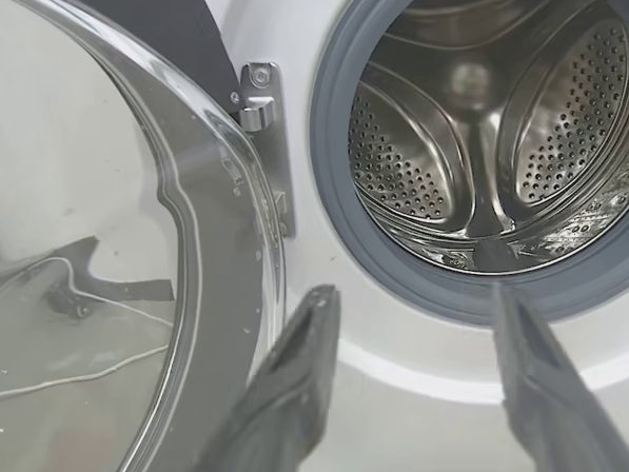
* **camera range to pixel <309, 237>:** 18.3 inches
* **nearer item, pixel <406, 160> vs pixel <395, 466>:** Pixel <395, 466>
* **pixel <438, 447> distance from lens:** 20.5 inches
* **pixel <347, 199> distance from lens:** 17.6 inches
* **pixel <385, 463> camera depth:** 21.4 inches
